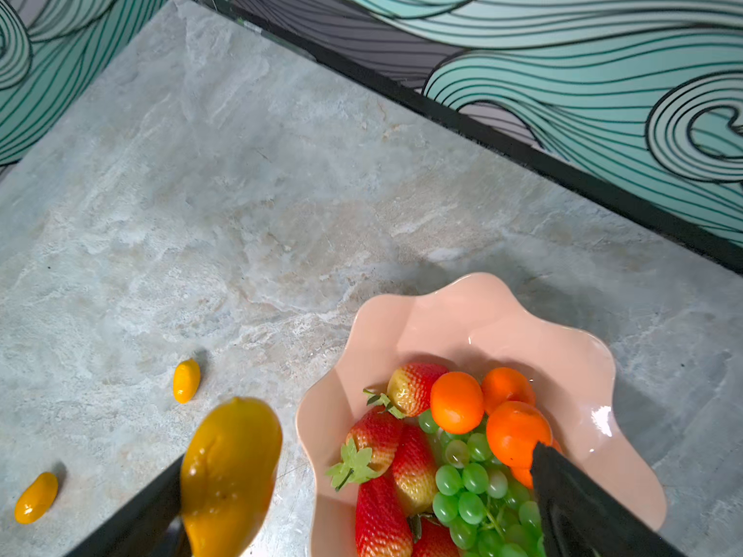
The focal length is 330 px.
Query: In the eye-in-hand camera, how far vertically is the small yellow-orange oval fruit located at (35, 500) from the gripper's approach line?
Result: Estimate: 21.6 cm down.
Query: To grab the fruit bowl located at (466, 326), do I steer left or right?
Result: The fruit bowl? right.
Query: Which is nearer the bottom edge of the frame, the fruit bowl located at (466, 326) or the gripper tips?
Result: The gripper tips are nearer the bottom of the frame than the fruit bowl located at (466, 326).
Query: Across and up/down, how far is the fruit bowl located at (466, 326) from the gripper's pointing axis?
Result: To line the gripper up with the fruit bowl located at (466, 326) in its own frame, it should move 8.9 cm to the right and 7.3 cm down.
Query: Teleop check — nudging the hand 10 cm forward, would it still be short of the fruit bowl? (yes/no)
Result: yes
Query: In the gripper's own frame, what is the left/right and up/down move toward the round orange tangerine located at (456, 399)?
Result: Move 6.8 cm to the right and 9.4 cm down.
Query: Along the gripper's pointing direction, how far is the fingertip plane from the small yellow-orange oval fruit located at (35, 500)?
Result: Roughly 12.0 cm.
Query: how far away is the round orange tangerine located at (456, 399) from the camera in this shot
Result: 24.3 cm, roughly.
